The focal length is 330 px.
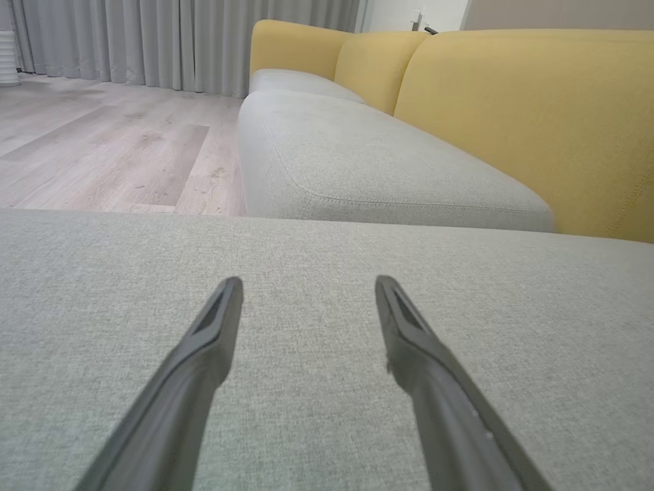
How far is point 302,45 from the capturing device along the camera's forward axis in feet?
7.99

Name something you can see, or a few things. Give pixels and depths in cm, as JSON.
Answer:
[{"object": "wooden floor", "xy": [41, 143], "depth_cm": 137.1}]

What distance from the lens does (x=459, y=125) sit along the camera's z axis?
106.7cm

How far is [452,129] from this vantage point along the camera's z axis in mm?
1098

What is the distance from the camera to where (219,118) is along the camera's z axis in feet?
7.64

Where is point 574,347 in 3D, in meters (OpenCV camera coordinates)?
(0.156, 0.064, 0.212)

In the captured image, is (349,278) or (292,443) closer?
(292,443)

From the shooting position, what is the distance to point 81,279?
0.633 feet

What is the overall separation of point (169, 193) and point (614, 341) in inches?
48.78

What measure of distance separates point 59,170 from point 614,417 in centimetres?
156.5

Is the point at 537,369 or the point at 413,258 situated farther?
the point at 413,258

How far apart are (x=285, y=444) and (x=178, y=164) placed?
4.934ft

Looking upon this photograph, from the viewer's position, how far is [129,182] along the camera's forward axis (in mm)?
1190

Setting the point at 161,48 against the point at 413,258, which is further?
the point at 161,48

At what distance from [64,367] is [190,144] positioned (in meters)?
1.75

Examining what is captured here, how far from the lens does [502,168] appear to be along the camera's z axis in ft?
2.87

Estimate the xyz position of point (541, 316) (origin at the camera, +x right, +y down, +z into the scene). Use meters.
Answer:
(0.149, 0.050, 0.236)

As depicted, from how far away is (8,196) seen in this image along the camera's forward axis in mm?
955
